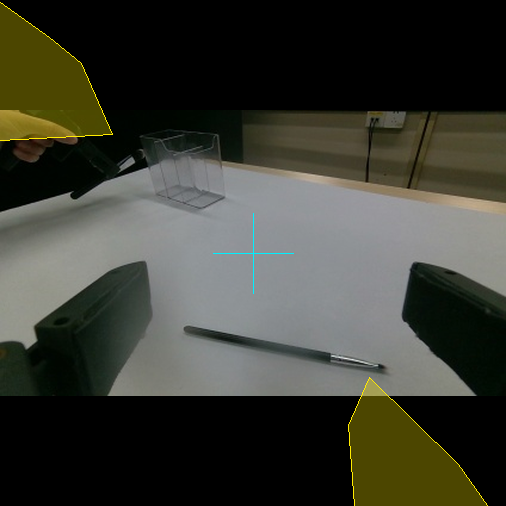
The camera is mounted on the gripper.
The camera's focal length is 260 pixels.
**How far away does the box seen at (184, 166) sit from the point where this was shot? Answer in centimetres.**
approx. 37.9 centimetres

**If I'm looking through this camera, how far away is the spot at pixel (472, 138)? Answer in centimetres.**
approx. 112.9 centimetres

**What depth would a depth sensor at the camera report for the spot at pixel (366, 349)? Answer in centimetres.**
approx. 18.7 centimetres

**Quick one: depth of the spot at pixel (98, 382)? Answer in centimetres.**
approx. 5.9 centimetres

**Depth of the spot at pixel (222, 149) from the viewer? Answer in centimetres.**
approx. 127.6 centimetres

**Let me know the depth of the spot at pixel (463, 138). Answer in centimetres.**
approx. 114.3 centimetres

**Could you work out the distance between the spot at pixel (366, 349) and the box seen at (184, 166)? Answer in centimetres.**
approx. 33.0 centimetres

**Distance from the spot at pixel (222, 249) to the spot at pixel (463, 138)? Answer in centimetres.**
approx. 137.8 centimetres

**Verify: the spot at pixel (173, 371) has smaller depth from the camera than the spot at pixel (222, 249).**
yes

